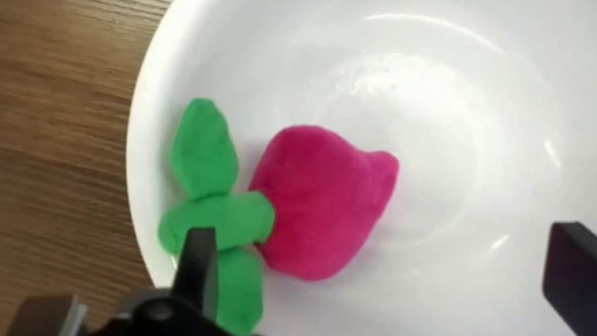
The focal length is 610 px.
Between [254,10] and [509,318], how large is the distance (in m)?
0.169

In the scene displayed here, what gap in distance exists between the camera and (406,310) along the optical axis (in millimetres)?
273

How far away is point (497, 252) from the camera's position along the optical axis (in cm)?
27.8

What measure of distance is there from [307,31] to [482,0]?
75 millimetres

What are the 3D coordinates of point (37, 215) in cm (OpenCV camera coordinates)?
(-12.9, 2.3, 29.7)

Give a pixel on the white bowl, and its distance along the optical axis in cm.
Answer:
(579, 44), 24.8 cm

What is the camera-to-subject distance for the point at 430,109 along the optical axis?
283mm

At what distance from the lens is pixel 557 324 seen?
253mm

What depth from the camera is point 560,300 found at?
0.523ft

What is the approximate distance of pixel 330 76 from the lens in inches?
11.09

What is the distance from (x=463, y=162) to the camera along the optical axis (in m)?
0.283

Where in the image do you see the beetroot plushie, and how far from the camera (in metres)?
(321,202), 0.240 metres

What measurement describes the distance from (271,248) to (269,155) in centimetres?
3.8

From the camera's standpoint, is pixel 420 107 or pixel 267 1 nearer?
pixel 267 1

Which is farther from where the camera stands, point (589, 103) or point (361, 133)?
point (361, 133)

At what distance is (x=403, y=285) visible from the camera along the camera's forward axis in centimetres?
27.9

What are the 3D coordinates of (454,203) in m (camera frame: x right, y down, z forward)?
(0.072, 0.017, 0.284)

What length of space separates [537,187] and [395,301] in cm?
8.2

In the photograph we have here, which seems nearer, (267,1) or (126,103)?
(267,1)
